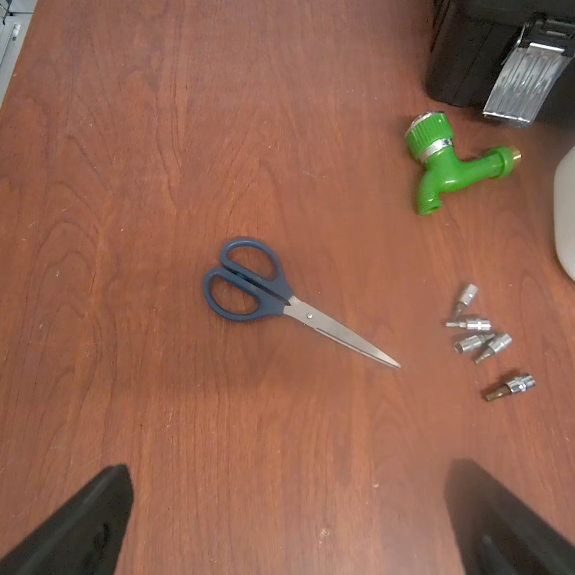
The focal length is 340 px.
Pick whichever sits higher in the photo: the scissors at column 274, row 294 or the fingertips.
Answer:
In the photo, the scissors at column 274, row 294 appears higher than the fingertips.
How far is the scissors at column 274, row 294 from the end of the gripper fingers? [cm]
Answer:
Roughly 18.7 centimeters.
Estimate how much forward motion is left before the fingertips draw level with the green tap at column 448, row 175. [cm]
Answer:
Approx. 24.7 centimeters.
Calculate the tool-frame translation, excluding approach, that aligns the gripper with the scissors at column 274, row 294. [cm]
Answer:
Shift 1.5 centimeters left and 4.7 centimeters down.
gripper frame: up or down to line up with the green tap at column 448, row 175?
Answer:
The gripper should go up.
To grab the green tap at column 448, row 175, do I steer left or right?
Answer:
I'd say right.
